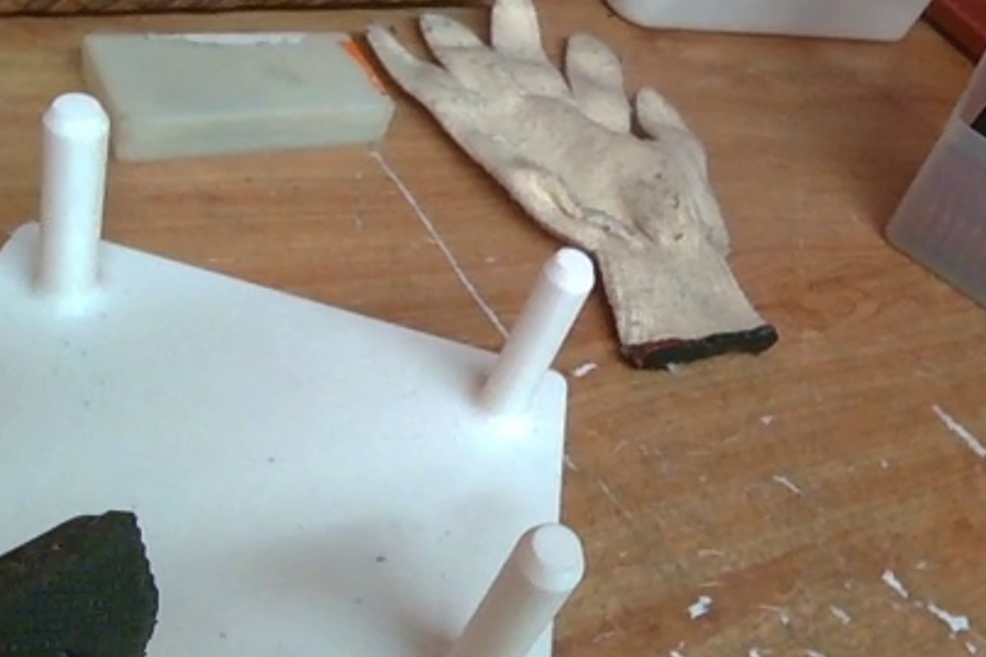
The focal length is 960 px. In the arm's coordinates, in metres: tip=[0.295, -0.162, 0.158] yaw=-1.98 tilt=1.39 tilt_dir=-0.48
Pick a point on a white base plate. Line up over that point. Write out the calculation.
White base plate: at (240, 479)
Going straight down, the gripper lands: below the image
Offset right in the image ~ -0.044 m
Offset up in the image ~ 0.088 m
Image right, in the arm's axes = (cos(yaw), sin(yaw)) = (cos(-1.98), sin(-1.98)) = (-0.398, -0.917)
Image up, in the arm's axes = (-sin(yaw), cos(yaw)) = (0.917, -0.398)
Move = offset right * image right + offset up * image up = -0.044 * (-0.398, -0.917) + 0.088 * (0.917, -0.398) = (0.098, 0.005) m
Target = tip + move = (0.295, -0.162) + (0.098, 0.005) = (0.393, -0.157) m
Length of the move = sqrt(0.098**2 + 0.005**2) = 0.098 m
Lined up before the move (within 0.02 m)? 0.098 >= 0.02, so no
